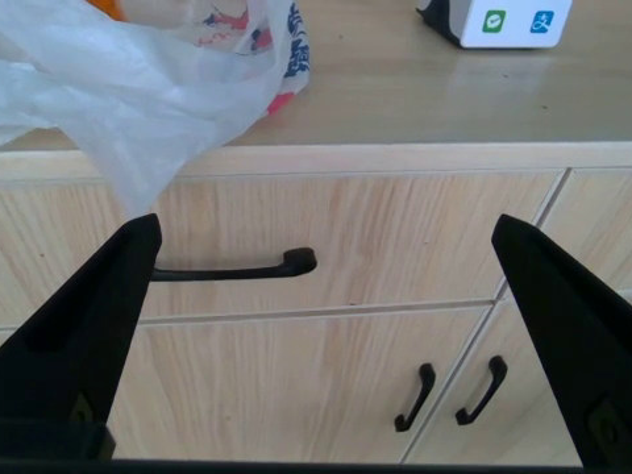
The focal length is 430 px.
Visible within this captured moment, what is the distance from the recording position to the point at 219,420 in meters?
0.42

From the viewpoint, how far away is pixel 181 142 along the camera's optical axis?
16.8cm

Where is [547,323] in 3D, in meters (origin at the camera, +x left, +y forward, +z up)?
(-0.053, 0.101, -0.020)

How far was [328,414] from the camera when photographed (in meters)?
0.45

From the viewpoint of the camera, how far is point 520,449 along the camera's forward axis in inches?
24.40

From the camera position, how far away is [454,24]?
36.5cm

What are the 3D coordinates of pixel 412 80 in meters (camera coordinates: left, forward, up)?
(-0.067, 0.308, 0.109)

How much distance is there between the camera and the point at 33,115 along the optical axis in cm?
15.8

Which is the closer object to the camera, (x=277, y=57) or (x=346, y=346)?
(x=277, y=57)

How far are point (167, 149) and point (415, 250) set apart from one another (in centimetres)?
18.0

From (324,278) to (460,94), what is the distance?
0.15 m

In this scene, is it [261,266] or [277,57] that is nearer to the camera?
[277,57]

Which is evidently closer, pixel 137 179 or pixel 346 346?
pixel 137 179

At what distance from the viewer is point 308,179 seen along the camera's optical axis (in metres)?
0.23

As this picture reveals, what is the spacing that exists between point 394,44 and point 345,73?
0.09 m

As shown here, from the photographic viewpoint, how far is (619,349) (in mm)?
79

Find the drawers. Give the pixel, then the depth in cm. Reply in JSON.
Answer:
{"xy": [406, 250], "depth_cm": 28.8}

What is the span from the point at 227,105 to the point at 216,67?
0.074 ft
